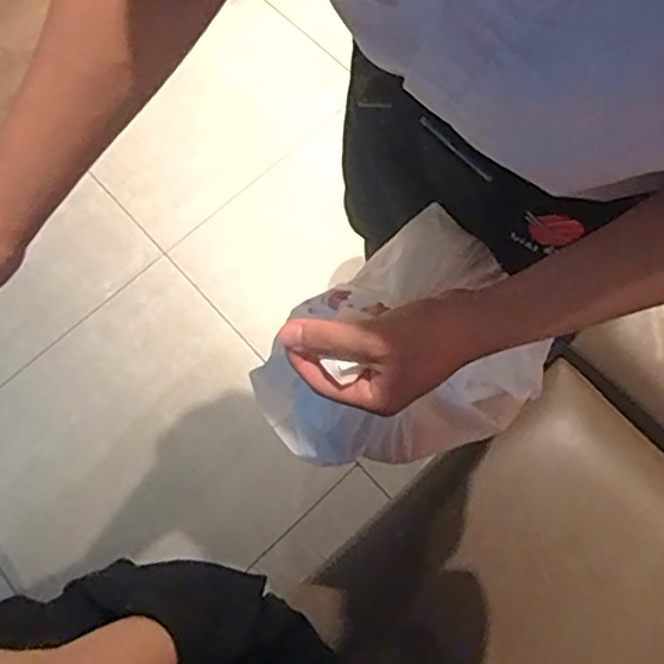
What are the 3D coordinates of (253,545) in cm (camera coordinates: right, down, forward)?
(-14.2, 38.8, 124.2)

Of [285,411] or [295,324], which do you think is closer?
[295,324]

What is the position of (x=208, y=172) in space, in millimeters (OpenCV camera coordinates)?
(-276, -357, 1484)

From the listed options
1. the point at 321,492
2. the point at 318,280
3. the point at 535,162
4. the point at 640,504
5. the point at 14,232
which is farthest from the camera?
the point at 318,280

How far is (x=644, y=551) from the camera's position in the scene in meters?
0.760

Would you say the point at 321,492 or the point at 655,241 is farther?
the point at 321,492

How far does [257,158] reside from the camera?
148.6 centimetres

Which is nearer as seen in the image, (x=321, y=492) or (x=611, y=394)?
(x=611, y=394)

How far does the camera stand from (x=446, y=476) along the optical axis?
2.635 feet

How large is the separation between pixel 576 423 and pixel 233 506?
27.55 inches

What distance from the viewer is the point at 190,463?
1297mm

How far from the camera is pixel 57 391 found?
54.35 inches

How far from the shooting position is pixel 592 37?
10.76 inches

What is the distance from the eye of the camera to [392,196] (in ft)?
2.564

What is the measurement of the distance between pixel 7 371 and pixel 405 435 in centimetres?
110.5

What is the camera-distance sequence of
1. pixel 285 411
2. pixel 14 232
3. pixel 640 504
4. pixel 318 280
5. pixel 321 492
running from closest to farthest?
pixel 14 232 → pixel 285 411 → pixel 640 504 → pixel 321 492 → pixel 318 280

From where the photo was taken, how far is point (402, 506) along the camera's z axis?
2.637ft

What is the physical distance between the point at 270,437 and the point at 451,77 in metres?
1.043

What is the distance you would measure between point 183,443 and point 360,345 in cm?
97.6

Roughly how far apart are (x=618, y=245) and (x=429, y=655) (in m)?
0.540

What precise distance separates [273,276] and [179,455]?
1.360 feet

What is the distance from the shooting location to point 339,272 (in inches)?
55.36

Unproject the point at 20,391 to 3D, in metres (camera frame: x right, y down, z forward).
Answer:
(-0.625, 0.118, 1.371)
